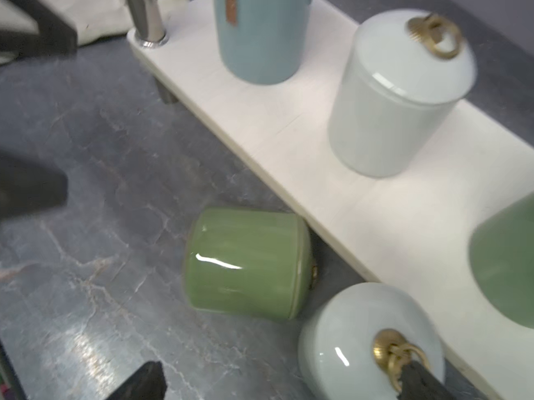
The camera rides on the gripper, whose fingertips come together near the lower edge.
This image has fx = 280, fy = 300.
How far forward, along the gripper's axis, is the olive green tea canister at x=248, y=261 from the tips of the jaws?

Ignoring sideways offset, the olive green tea canister at x=248, y=261 is ahead of the fingertips along the gripper's axis by 3.1 inches.

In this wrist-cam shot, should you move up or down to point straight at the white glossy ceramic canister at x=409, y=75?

Judging by the wrist camera, the tool tip reaches alignment with the white glossy ceramic canister at x=409, y=75 by moving up.

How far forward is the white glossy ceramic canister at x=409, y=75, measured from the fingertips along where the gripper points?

Along where the gripper points, the separation between its tips and the white glossy ceramic canister at x=409, y=75 is 4.3 inches.

